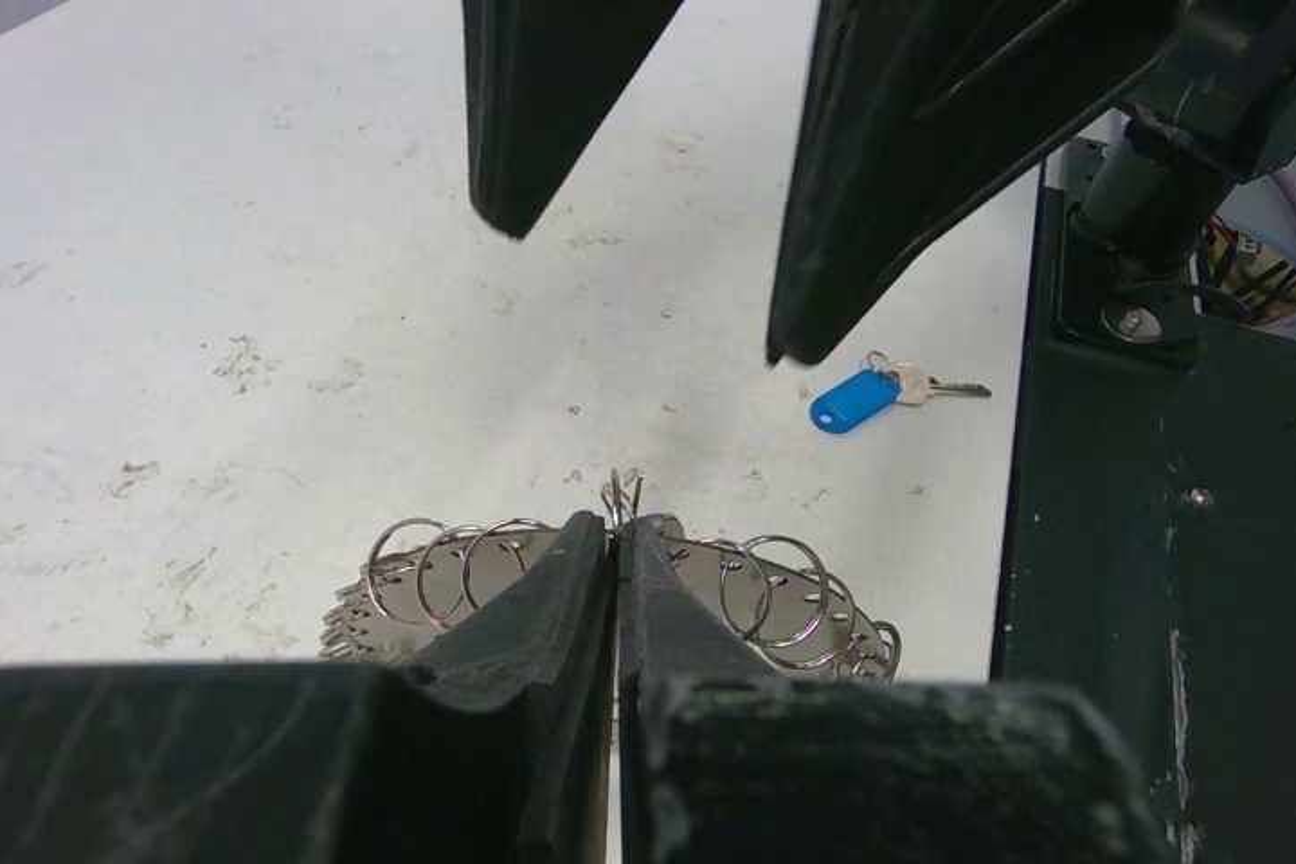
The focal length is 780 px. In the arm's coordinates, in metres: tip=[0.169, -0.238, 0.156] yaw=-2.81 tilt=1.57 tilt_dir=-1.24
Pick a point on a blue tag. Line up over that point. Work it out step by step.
Blue tag: pixel (861, 396)
Going straight down, the gripper lands at: (603, 766)
Gap right in the picture ≈ 0.113 m
Gap up in the picture ≈ 0.167 m
Picture right, in the arm's axes = (cos(yaw), sin(yaw)) = (cos(-2.81), sin(-2.81)) = (-0.946, -0.326)
Picture up, in the arm's axes = (-sin(yaw), cos(yaw)) = (0.326, -0.946)
Move = gap right · picture right + gap up · picture up = 0.113 · (-0.946, -0.326) + 0.167 · (0.326, -0.946) = (-0.052, -0.195) m
Goal = tip + move = (0.169, -0.238) + (-0.052, -0.195) = (0.117, -0.433) m
Distance to move = √((-0.052)² + (-0.195)²) = 0.202 m
Lined up already (within 0.02 m)? 0.202 ≥ 0.02, so no
